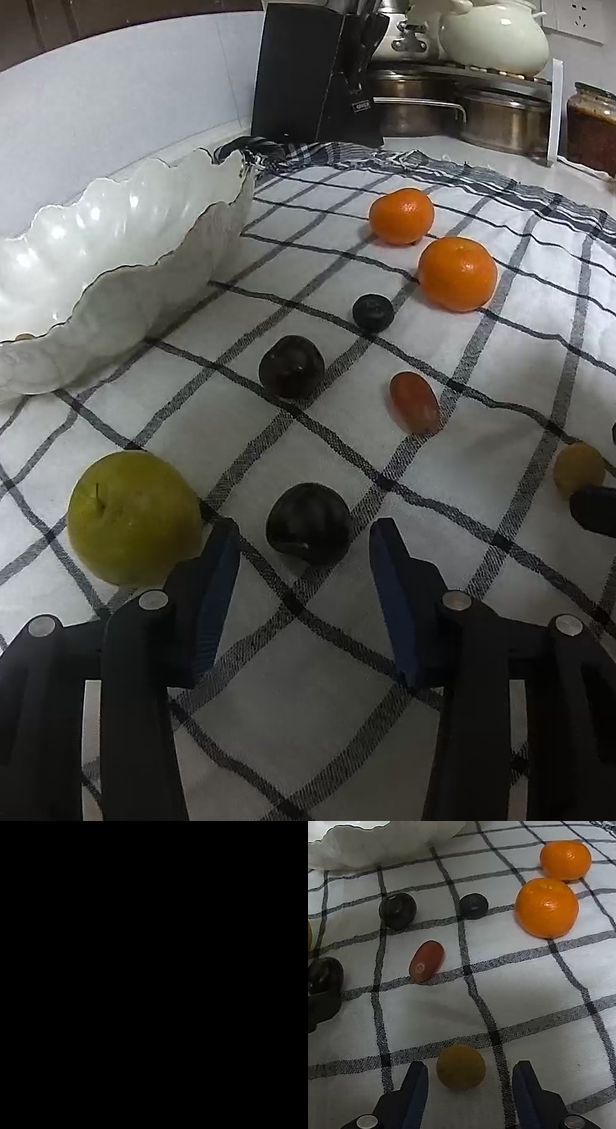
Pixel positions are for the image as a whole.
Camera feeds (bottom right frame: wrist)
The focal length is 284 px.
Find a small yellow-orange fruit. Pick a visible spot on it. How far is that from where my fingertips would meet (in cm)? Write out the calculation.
Where the fingertips would meet: at (472, 1070), depth ≈ 12.9 cm
Small yellow-orange fruit: at (460, 1067), depth ≈ 12.6 cm
Forward = object depth - fingertip depth = 12.6 - 12.9 = -0.3 cm
Right of the fingertips ≈ -0.6 cm
Down from the fingertips ≈ -0.2 cm
Distance = √(forward² + right² + down²) = √((-0.3)² + (-0.6)² + (-0.2)²) = 0.7 cm
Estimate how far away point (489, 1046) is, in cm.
14.8
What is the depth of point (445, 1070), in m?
0.127
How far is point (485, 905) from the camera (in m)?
0.204
